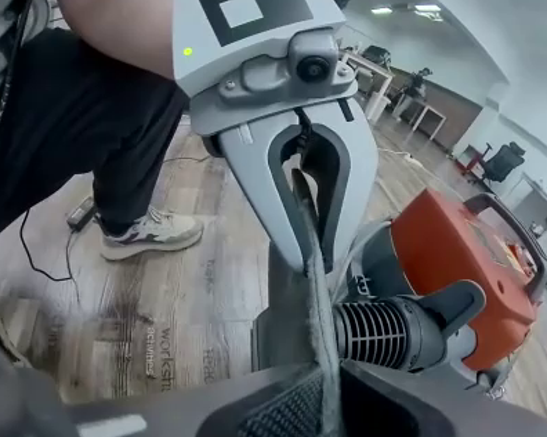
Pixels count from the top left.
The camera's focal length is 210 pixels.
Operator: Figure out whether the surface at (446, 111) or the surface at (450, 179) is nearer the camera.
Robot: the surface at (450, 179)
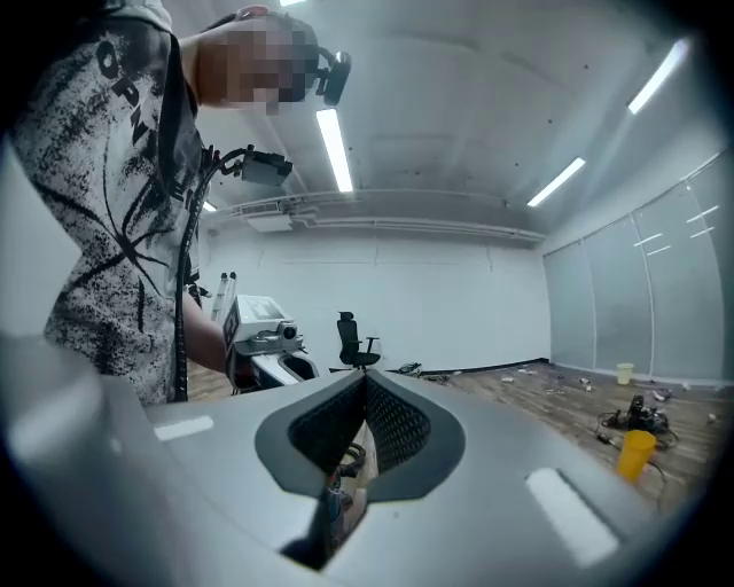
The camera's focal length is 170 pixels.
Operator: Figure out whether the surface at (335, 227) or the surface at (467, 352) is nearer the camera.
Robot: the surface at (467, 352)
